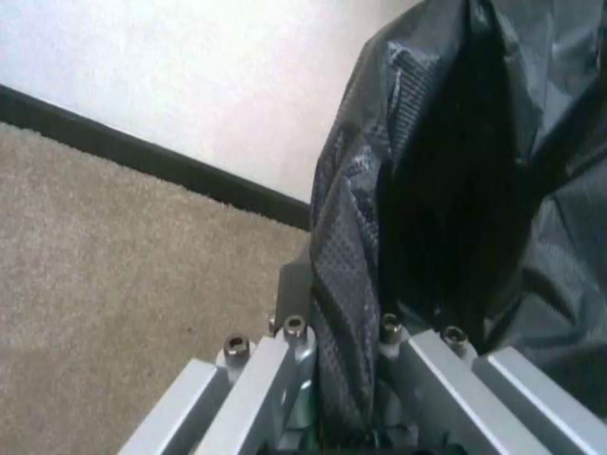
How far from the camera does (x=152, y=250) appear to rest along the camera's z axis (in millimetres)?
493

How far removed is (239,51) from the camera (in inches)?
16.60

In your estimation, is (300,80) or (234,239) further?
(234,239)

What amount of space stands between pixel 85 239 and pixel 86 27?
223 millimetres

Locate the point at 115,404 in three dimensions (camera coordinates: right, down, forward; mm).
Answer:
(-240, 166, 391)

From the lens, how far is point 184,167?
541mm

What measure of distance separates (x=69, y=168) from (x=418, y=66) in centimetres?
56.2

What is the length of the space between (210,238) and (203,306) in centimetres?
9.7

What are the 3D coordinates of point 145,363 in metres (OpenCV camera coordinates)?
(-0.218, 0.137, 0.424)

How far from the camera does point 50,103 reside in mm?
468

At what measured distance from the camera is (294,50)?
0.421 m

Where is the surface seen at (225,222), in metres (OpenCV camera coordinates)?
(-0.143, -0.012, 0.571)

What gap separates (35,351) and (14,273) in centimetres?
9.0

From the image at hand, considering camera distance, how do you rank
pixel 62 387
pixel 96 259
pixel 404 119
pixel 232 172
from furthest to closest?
pixel 232 172 → pixel 96 259 → pixel 62 387 → pixel 404 119

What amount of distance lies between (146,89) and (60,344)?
0.287 m

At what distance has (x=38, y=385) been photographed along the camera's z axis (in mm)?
370

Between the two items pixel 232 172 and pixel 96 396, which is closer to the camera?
pixel 96 396

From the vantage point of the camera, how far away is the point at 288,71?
439 millimetres

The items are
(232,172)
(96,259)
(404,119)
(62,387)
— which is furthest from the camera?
(232,172)

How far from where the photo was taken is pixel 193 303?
48.5 centimetres

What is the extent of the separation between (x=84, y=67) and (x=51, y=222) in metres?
0.176

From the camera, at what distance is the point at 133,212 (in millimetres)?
506

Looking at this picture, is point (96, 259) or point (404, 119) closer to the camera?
point (404, 119)
